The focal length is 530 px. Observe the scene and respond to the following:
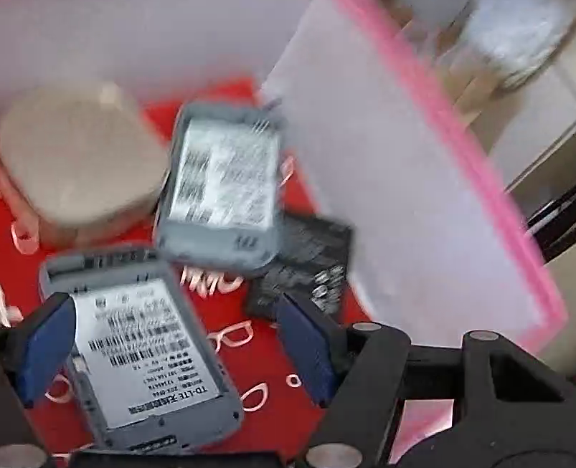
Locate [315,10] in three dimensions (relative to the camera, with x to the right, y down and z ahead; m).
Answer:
(0.018, -0.119, 0.271)

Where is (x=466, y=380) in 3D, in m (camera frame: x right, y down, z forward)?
(0.030, 0.024, 0.082)

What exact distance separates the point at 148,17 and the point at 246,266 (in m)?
0.125

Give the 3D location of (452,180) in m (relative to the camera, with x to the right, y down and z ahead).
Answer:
(0.075, -0.022, 0.233)

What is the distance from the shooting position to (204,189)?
0.267 meters

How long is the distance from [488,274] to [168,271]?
0.474 ft

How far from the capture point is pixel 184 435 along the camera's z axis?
0.189m

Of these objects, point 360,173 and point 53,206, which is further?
point 360,173

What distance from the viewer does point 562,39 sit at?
0.881 metres

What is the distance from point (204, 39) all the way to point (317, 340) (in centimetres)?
20.5

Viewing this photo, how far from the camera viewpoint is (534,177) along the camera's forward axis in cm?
105.4

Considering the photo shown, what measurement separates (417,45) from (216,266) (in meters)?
0.780

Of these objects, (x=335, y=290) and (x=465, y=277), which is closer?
(x=465, y=277)

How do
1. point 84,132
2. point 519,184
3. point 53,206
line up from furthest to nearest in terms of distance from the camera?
1. point 519,184
2. point 84,132
3. point 53,206

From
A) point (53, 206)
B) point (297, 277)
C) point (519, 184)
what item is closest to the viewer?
point (53, 206)

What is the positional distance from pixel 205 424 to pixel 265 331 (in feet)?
0.218

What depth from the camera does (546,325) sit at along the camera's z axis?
0.664ft

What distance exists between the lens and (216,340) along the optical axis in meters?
0.239

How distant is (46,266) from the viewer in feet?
0.693

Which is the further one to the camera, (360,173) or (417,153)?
(360,173)

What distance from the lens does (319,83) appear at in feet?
0.930

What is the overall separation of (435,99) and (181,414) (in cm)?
17.4

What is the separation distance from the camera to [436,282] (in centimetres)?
25.2
